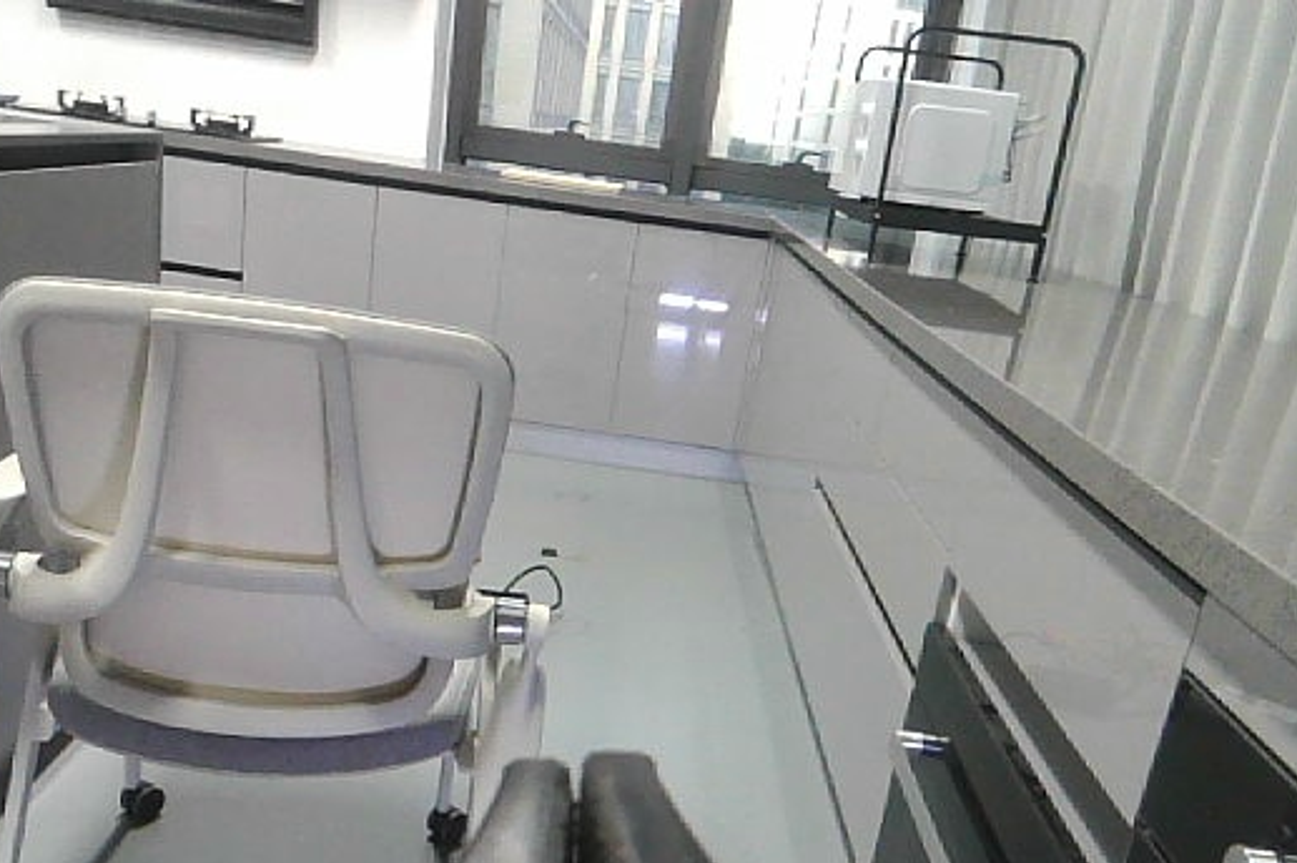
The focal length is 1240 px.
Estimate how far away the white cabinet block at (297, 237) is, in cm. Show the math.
Real span ≈ 38.6 cm
Edge pixels: (245, 234), (370, 243)
Apparent span = √((370 - 245)² + (243 - 234)²) = 125 px
Depth = focal length · real span / apparent span = 1240 · 38.6 / 125 = 382.9 cm
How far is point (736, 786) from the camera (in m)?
2.084
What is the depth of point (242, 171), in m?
3.767
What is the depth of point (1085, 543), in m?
1.035
